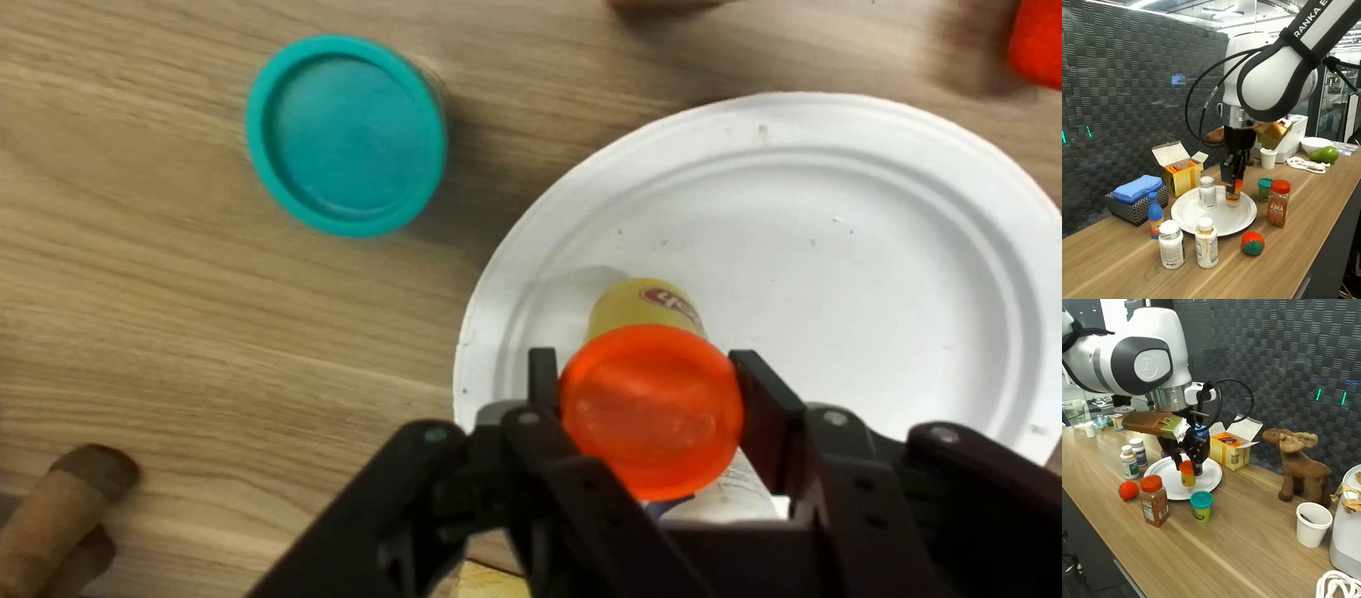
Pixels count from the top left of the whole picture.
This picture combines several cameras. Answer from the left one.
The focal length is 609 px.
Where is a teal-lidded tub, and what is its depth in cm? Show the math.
Location: (348, 137)
Endpoints: (245, 127), (447, 146)
Span in pixels = sqrt((447 - 245)**2 + (146 - 127)**2) = 203 px
Real span ~ 5.1 cm
Distance from the camera = focal length * real span / span in pixels = 609 * 5.1 / 203 = 15.3 cm
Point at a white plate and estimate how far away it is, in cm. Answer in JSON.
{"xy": [845, 275], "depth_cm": 21.7}
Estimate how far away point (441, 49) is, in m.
0.195
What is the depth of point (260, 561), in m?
0.295
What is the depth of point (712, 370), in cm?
15.6
